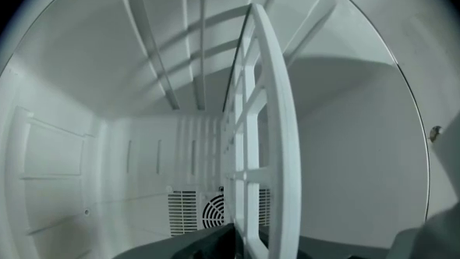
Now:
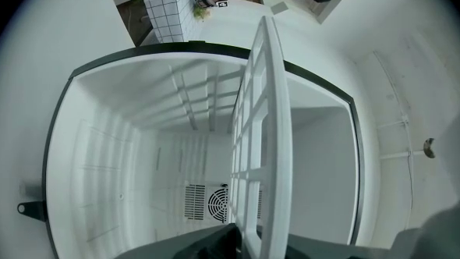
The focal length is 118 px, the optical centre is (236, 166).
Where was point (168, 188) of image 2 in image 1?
[145, 198]
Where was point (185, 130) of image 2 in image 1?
[162, 112]
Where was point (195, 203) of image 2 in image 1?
[183, 217]
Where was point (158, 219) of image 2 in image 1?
[138, 240]
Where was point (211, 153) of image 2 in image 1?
[202, 143]
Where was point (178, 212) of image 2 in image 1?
[162, 231]
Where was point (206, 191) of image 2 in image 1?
[198, 199]
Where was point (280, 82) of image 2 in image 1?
moved
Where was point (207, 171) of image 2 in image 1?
[198, 170]
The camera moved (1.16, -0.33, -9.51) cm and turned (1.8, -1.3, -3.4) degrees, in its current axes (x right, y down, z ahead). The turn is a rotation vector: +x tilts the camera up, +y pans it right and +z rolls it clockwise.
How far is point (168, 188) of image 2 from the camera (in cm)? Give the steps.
Match in image 1: (145, 198)
Lens distortion: too large to triangulate
Estimated depth ≈ 26.9 cm
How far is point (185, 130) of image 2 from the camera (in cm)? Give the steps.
Match in image 1: (162, 112)
Lens distortion: too large to triangulate
Estimated depth ≈ 26.8 cm
